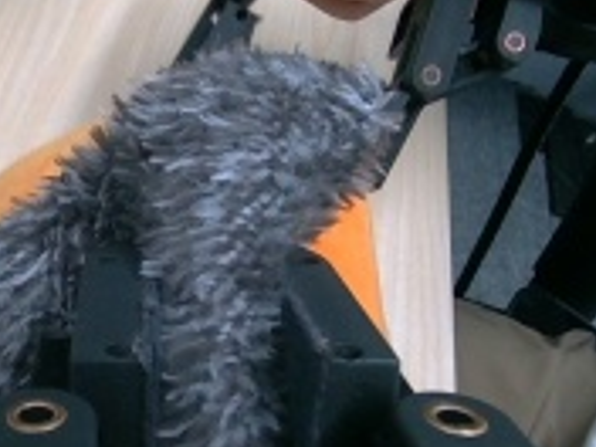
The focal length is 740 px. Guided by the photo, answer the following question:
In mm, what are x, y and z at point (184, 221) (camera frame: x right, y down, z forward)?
(-16, 0, 100)

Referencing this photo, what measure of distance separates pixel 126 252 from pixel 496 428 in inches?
2.10

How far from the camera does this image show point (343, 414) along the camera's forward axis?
3.11 inches

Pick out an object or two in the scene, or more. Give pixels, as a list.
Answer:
- orange plush (350, 252)

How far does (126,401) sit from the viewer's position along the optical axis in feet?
0.246

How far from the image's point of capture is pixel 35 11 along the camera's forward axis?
33.1cm

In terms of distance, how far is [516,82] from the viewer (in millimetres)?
1635

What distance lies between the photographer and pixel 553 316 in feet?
1.892

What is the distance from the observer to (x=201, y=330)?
0.089 meters

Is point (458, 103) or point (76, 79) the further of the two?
point (458, 103)

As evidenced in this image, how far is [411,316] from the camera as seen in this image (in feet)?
0.978

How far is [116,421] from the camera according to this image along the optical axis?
75 millimetres

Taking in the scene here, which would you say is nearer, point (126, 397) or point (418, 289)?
point (126, 397)

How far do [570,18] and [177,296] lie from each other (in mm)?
324

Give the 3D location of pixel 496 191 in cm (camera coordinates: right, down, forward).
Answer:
(34.0, -5.5, 142.3)

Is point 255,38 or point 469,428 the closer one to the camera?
point 469,428

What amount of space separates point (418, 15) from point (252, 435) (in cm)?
14.9

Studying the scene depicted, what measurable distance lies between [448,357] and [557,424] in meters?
0.151
